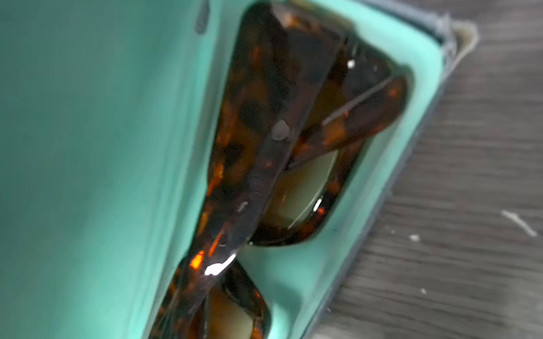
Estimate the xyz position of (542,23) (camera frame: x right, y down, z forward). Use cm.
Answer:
(5.9, -3.0, 6.4)

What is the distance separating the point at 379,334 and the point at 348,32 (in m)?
0.085

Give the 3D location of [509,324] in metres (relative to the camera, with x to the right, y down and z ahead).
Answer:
(0.065, 0.040, 0.078)

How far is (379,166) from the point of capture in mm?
80

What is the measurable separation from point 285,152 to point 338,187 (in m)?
0.019

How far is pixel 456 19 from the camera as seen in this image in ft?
0.234

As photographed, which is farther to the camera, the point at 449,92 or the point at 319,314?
the point at 319,314

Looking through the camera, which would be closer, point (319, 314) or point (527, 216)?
point (527, 216)

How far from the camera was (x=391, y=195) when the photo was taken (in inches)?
3.40

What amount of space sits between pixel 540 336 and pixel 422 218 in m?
0.041

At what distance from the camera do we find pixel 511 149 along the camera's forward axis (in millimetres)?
71

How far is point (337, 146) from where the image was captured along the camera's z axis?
0.246 feet

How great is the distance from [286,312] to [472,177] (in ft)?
0.217

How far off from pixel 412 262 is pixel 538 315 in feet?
0.107

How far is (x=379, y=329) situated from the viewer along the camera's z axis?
9.6 cm

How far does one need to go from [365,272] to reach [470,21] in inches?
2.71

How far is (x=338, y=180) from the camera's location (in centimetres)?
8.2

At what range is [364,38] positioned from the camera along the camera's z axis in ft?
0.234

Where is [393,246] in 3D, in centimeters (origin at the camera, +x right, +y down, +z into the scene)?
(3.6, 2.1, 8.9)

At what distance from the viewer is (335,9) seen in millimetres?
73
